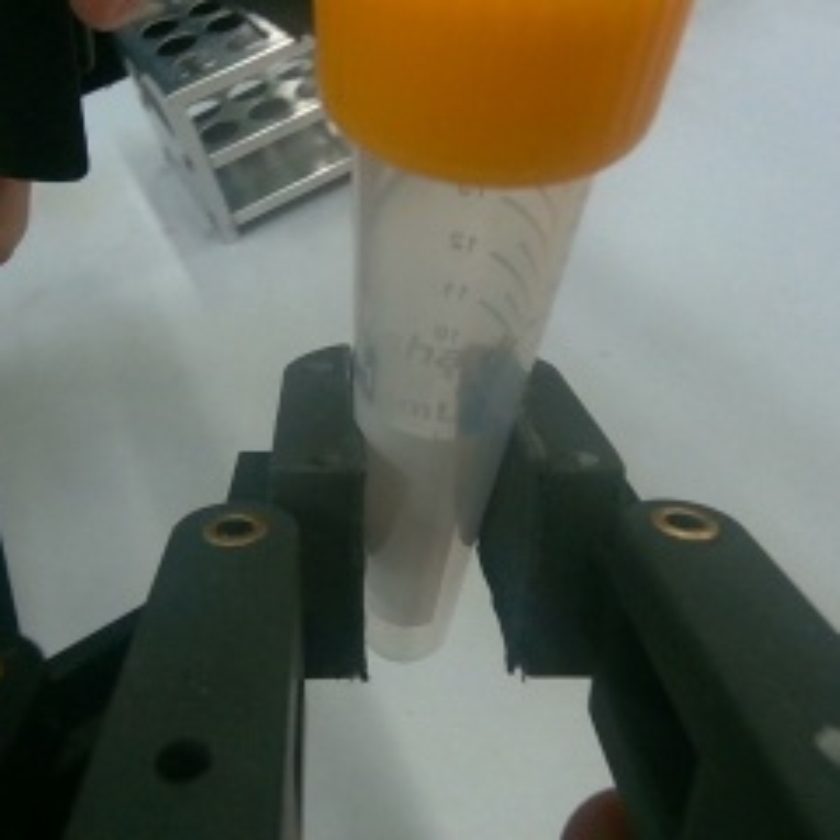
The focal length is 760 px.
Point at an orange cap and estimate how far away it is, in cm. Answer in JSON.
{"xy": [491, 92], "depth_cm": 4.5}
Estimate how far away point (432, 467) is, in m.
0.080
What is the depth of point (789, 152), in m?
0.305
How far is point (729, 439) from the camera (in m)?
0.228
